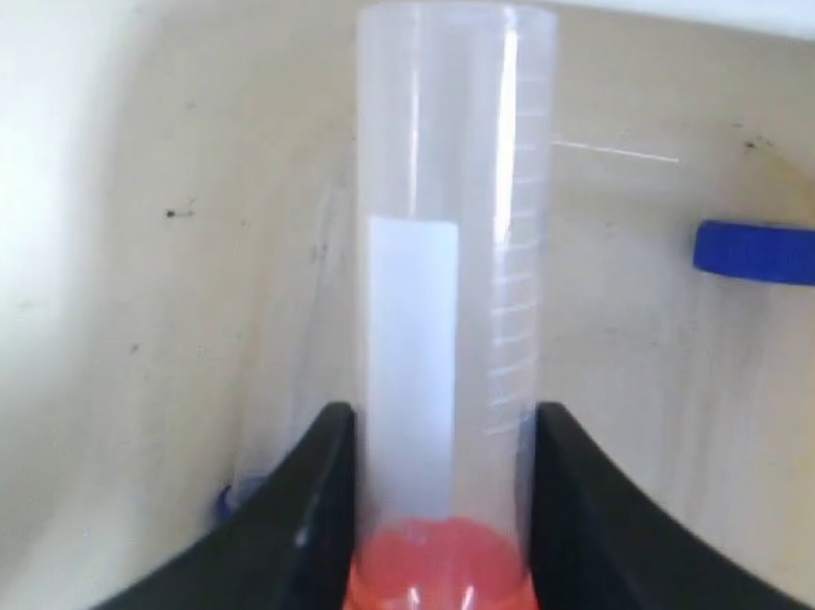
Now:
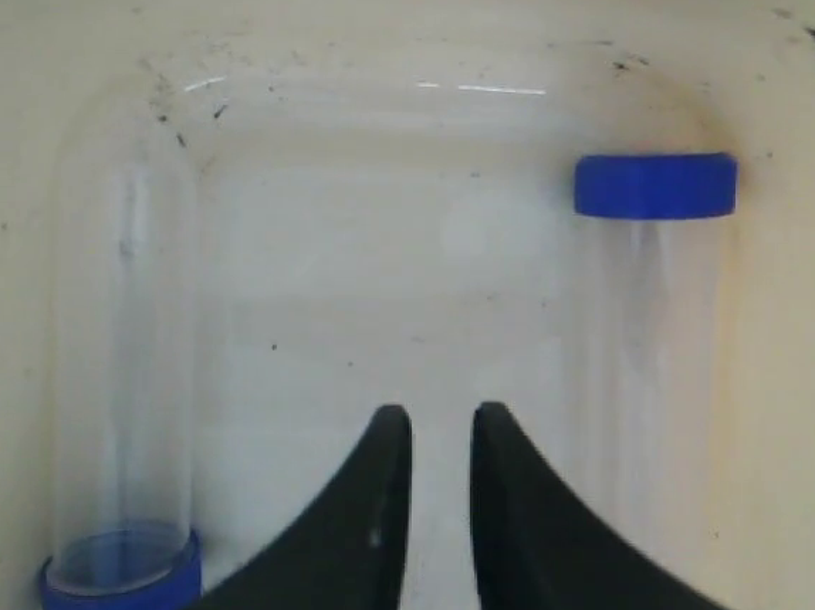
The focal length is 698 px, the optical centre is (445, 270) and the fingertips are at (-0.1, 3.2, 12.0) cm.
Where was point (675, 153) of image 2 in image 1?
[789, 227]
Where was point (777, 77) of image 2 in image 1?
out of view
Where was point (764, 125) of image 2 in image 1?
out of view
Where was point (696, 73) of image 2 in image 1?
out of view
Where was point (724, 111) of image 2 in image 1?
out of view
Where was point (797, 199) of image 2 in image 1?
out of view
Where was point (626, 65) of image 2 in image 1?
[755, 145]
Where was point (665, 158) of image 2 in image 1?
[780, 230]
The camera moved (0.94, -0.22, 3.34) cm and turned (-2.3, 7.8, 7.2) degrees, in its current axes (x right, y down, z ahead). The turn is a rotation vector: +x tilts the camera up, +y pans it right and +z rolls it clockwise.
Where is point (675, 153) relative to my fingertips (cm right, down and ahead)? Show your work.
Same point in image 1: (789, 227)
Lens distortion: small, but there's too little parallax to triangulate reliably
Depth ≈ 16.6 cm
Right of the camera = (x - centre x) · depth / focal length = (675 - 445) · 16.6 / 698 = 5.5 cm
Down from the camera = (y - centre y) · depth / focal length = (153 - 270) · 16.6 / 698 = -2.8 cm
Offset = (right, down, depth) - fingertips = (5.5, -2.8, 16.6) - (-0.1, 3.2, 12.0) = (5.6, -6.0, 4.6) cm
Would closing now pinch that exact spot? no
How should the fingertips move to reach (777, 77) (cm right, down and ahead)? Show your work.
Same point in image 1: out of view, so can't triangulate
Depth ≈ 12.4 cm
Right of the camera = (x - centre x) · depth / focal length = (777 - 445) · 12.4 / 698 = 5.9 cm
Down from the camera = (y - centre y) · depth / focal length = (77 - 270) · 12.4 / 698 = -3.4 cm
Offset = (right, down, depth) - fingertips = (5.9, -3.4, 12.4) - (-0.1, 3.2, 12.0) = (6.0, -6.6, 0.4) cm
Would closing now pinch that exact spot? no
